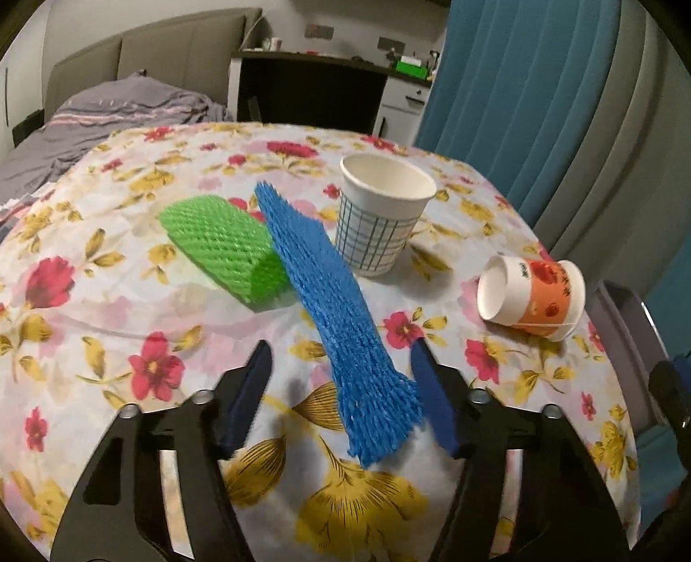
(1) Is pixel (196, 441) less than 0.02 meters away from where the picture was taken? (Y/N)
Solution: N.
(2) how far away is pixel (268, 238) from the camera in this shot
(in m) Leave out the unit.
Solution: 0.167
